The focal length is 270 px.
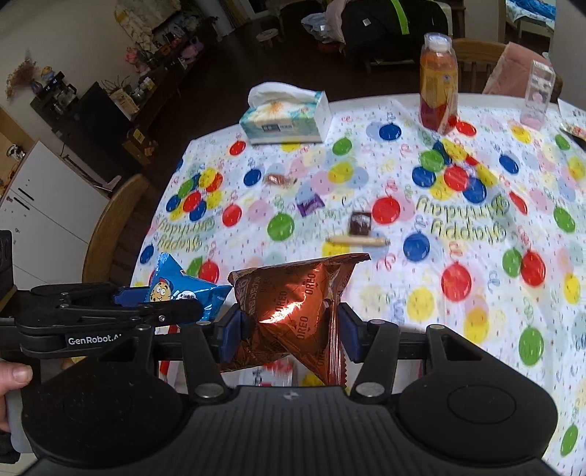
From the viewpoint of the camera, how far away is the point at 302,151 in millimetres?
502

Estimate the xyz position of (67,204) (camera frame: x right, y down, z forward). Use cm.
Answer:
(-157.7, -28.3, 145.2)

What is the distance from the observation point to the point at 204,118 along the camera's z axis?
2093 millimetres

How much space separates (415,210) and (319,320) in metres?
0.313

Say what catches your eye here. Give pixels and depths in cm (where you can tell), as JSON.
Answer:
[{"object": "clear plastic box", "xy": [537, 92]}, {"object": "copper-brown Oreo packet", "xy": [293, 308], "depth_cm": 12.6}, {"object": "balloon-print tablecloth", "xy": [476, 256], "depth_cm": 31.0}]

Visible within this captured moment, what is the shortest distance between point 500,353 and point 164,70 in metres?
3.401

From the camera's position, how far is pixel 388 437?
4.0 cm

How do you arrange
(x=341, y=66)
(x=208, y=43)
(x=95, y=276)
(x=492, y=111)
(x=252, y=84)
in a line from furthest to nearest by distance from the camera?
(x=208, y=43) > (x=252, y=84) > (x=341, y=66) > (x=95, y=276) > (x=492, y=111)

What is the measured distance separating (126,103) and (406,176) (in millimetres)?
2589

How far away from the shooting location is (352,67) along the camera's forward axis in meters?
1.758

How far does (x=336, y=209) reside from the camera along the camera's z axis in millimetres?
419

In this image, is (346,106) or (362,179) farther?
(346,106)

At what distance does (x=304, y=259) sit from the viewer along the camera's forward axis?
400 millimetres

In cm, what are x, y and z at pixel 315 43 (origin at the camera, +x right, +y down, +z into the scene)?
(25.0, -197.3, 216.7)

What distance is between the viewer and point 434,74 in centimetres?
32.0

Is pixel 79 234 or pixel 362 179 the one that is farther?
pixel 79 234

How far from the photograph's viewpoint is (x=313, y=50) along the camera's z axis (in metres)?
2.112

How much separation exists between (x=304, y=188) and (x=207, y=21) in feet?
14.297
